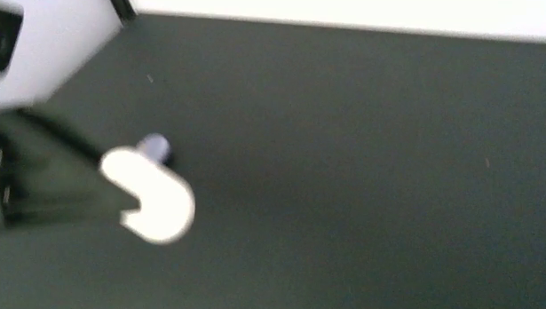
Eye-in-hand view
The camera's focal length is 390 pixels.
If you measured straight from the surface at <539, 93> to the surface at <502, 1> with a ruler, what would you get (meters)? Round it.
0.14
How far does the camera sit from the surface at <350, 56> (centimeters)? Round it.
59
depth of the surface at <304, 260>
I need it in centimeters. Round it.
40
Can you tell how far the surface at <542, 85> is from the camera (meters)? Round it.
0.49
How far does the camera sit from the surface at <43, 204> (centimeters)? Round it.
20
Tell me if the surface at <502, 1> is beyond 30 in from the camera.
No.
